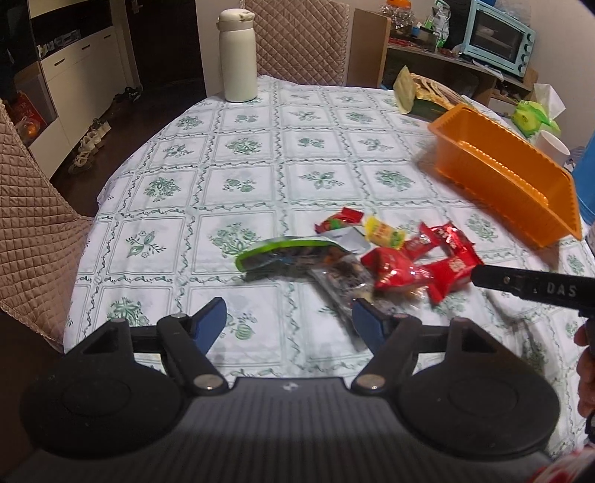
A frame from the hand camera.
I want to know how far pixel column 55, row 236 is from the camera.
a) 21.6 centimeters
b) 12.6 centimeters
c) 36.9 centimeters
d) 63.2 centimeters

d) 63.2 centimeters

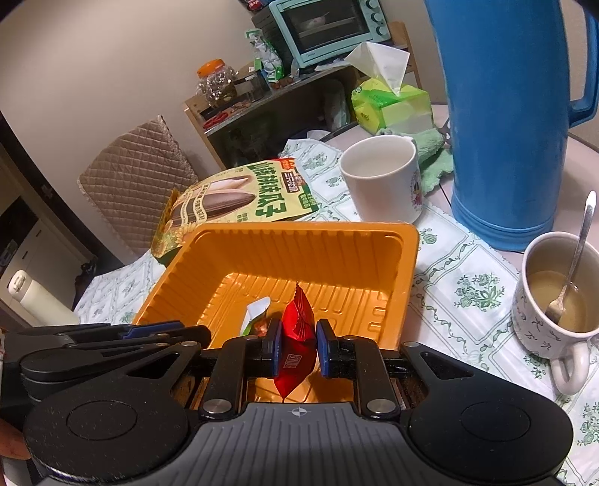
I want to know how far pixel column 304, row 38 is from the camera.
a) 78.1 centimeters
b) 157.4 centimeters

a) 78.1 centimeters

